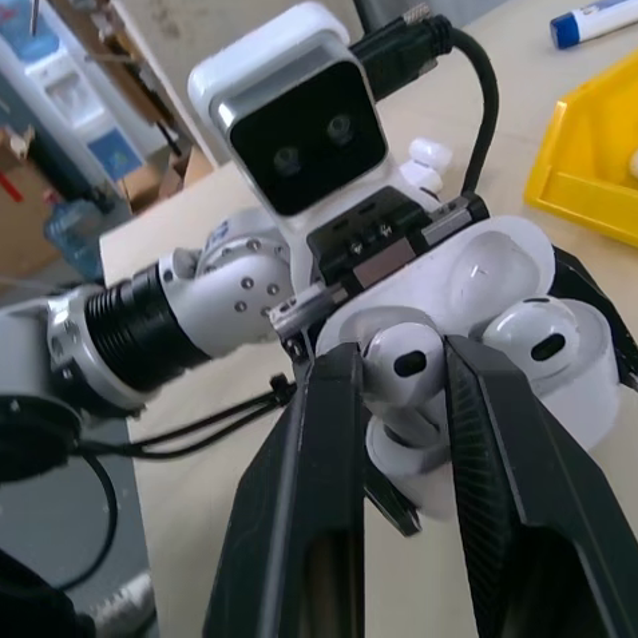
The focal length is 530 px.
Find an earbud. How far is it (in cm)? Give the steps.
Pixel: (535, 331)
Endpoints: (508, 307), (566, 365)
Size in the image = sqrt((566 - 508)^2 + (365 - 307)^2) = 82 px
Physical size: about 1.8 cm
Distance = focal length * physical size / size in the image = 530 * 1.8 / 82 = 11.6 cm
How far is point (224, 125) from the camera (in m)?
0.142
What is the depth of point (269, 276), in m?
0.249
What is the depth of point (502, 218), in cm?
12.2
